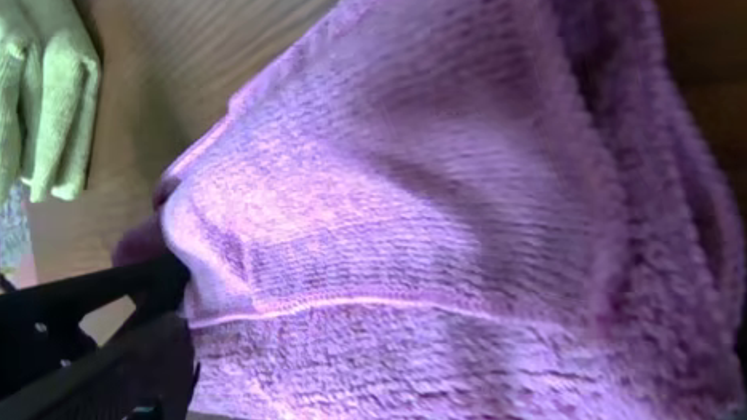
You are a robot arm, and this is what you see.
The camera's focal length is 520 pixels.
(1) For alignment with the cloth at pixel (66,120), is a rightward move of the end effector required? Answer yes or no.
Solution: No
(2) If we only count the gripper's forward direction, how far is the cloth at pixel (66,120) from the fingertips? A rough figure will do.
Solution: 28 centimeters
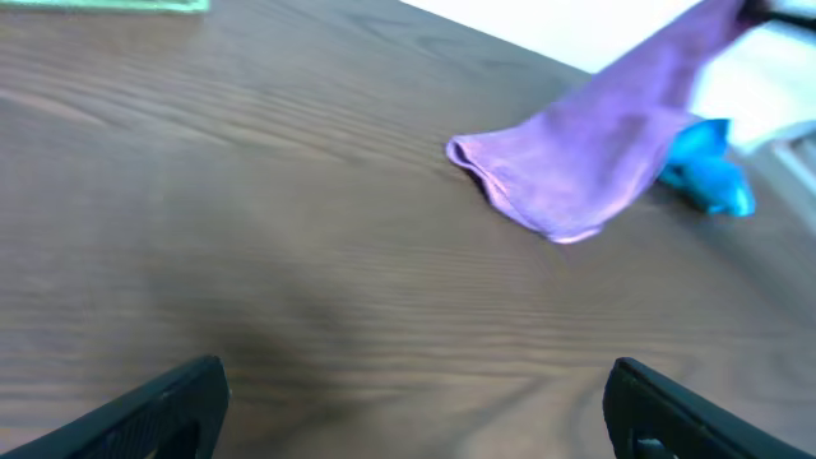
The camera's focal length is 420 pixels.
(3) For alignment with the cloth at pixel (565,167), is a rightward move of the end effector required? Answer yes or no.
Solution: Yes
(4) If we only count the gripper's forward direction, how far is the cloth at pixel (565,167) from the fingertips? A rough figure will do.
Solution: 33 centimeters
